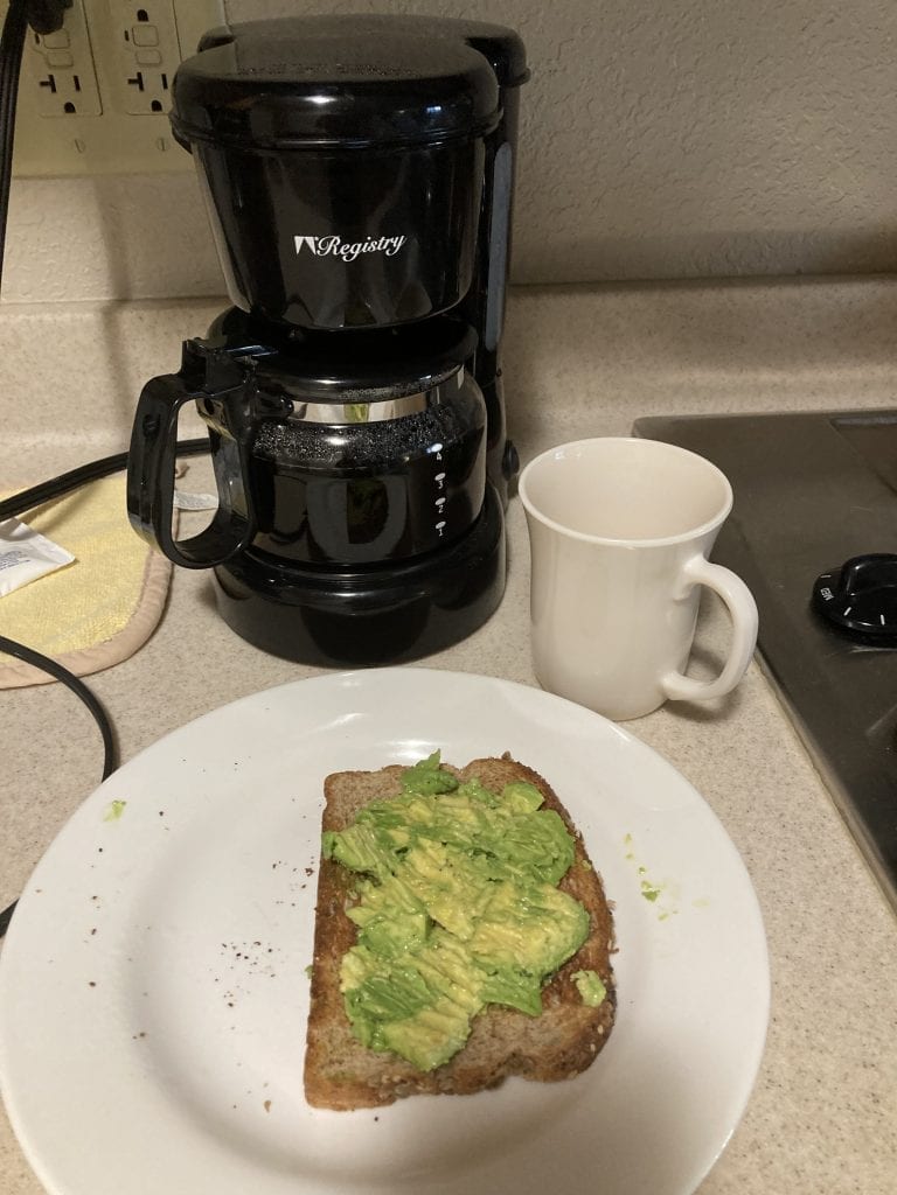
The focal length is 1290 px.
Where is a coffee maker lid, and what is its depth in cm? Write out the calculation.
Location: (346, 82)
Edges: (173, 93), (526, 69)
Apparent size = √((526 - 173)² + (93 - 69)²) = 354 px
Real size ≈ 12.4 cm
Distance from the camera = focal length × real size / apparent size = 1290 × 12.4 / 354 = 45.2 cm
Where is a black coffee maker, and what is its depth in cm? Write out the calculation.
Location: (348, 332)
Edges: (334, 661), (362, 15)
Apparent size = √((362 - 334)² + (661 - 15)²) = 647 px
Real size ≈ 25.4 cm
Distance from the camera = focal length × real size / apparent size = 1290 × 25.4 / 647 = 50.6 cm
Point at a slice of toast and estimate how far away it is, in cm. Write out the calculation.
Location: (494, 1024)
Edges: (314, 942), (611, 1021)
Apparent size = √((611 - 314)² + (1021 - 942)²) = 307 px
Real size ≈ 10.1 cm
Distance from the camera = focal length × real size / apparent size = 1290 × 10.1 / 307 = 42.4 cm
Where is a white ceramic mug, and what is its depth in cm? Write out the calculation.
Location: (627, 574)
Edges: (610, 438), (644, 712)
Apparent size = √((644 - 610)² + (712 - 438)²) = 276 px
Real size ≈ 11.4 cm
Distance from the camera = focal length × real size / apparent size = 1290 × 11.4 / 276 = 53.3 cm
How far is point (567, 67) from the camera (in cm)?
63.9
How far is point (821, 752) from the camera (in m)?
0.521
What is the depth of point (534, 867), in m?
0.462
